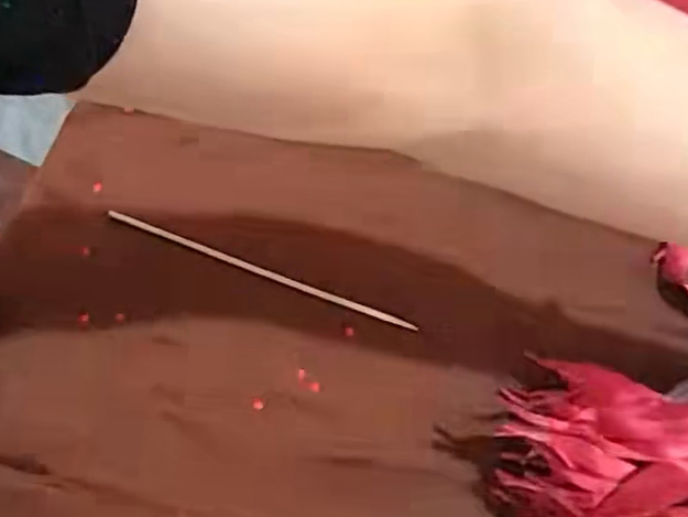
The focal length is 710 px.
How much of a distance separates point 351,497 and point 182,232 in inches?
7.27

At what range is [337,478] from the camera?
0.397m

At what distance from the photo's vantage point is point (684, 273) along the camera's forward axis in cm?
44.4

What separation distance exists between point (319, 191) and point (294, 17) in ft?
0.885

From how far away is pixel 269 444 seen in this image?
1.320 feet

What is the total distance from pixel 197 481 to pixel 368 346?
0.408ft

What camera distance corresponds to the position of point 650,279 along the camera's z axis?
451mm

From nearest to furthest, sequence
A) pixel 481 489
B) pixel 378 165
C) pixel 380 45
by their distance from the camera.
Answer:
pixel 380 45, pixel 481 489, pixel 378 165

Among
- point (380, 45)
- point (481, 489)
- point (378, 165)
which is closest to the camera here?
point (380, 45)

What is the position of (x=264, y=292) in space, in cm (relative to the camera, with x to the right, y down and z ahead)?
(-4.9, 2.1, 42.6)

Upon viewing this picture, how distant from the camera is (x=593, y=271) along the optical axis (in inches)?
18.07

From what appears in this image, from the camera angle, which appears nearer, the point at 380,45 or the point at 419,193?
the point at 380,45

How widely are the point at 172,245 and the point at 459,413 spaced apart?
0.196 m

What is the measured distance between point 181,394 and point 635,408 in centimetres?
23.8

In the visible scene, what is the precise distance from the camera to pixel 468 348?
1.386 ft

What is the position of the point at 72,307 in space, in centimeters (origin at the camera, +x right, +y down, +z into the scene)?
(-16.2, 2.9, 40.6)

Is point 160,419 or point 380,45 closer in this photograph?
point 380,45

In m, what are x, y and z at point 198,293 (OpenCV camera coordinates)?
(-0.089, 0.021, 0.422)

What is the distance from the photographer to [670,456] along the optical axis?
0.331 metres

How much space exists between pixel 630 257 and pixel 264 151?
0.231 m

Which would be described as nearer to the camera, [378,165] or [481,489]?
[481,489]

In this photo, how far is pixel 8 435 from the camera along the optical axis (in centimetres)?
37.7

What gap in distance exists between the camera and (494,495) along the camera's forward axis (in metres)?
0.399
